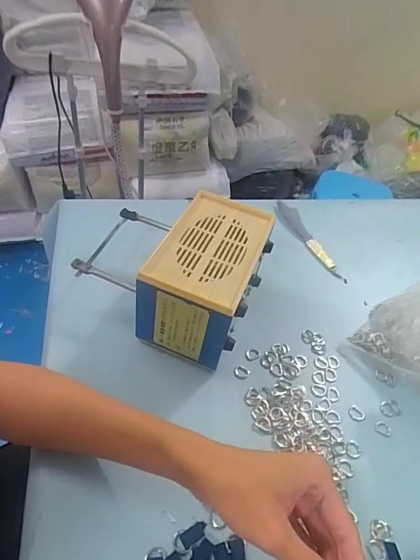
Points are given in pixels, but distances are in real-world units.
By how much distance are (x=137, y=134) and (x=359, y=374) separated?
1.13m

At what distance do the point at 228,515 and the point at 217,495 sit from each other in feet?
0.05

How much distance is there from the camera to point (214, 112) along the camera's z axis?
4.584 ft

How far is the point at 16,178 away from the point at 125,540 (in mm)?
1373

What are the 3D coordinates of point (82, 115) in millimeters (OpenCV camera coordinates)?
(-438, -566, 1309)

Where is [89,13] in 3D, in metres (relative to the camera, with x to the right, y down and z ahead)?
(-0.257, -0.568, 0.810)

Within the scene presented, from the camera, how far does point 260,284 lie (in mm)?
550

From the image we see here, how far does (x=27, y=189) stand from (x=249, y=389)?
1.31 meters

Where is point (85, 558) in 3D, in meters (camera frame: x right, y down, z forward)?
(-0.109, 0.244, 0.333)

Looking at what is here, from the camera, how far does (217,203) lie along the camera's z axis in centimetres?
50.4

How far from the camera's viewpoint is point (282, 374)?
0.48 meters

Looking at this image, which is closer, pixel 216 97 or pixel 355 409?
pixel 355 409

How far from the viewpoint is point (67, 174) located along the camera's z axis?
4.579ft

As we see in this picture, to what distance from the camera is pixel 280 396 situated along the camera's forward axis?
0.46m

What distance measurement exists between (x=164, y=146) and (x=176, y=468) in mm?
1197

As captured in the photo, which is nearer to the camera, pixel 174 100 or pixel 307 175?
pixel 174 100

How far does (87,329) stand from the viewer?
1.596ft

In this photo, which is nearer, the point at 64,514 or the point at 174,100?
the point at 64,514

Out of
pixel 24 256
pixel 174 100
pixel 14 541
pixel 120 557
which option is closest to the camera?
pixel 120 557

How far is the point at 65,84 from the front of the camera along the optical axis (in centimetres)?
96.9

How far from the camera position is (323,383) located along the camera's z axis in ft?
1.57

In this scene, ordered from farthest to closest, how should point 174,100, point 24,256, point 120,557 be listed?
point 24,256 > point 174,100 > point 120,557

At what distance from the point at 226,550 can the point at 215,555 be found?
11 millimetres
